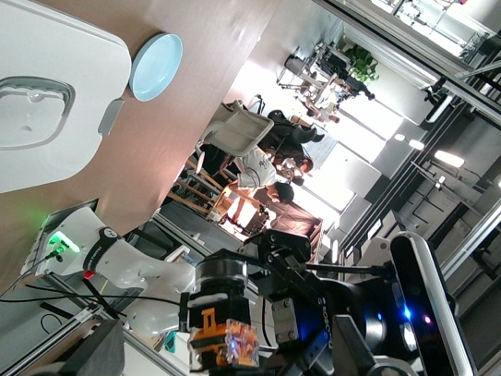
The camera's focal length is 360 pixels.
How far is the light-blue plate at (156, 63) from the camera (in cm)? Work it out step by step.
Actual size ≈ 17.4 cm
Edge pixels: (136, 98), (172, 34)
Size in the image = √((172 − 136)² + (98 − 34)²) = 73 px
Distance = focal length × actual size ÷ size in the image = 360 × 17.4 ÷ 73 = 85.8 cm
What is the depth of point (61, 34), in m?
0.39
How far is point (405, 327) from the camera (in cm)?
24.1
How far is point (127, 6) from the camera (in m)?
0.68
